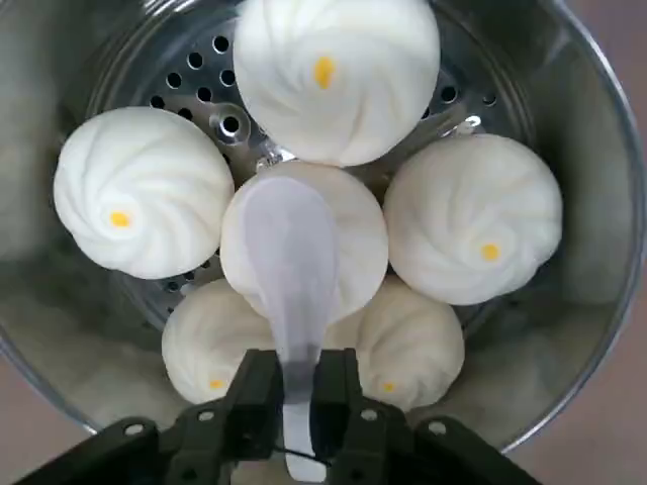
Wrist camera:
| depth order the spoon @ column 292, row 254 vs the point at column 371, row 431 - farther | The spoon @ column 292, row 254. |
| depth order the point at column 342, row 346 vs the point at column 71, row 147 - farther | The point at column 342, row 346. |
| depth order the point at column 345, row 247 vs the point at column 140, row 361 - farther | The point at column 140, row 361. |
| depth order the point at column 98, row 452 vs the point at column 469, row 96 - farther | The point at column 469, row 96. |
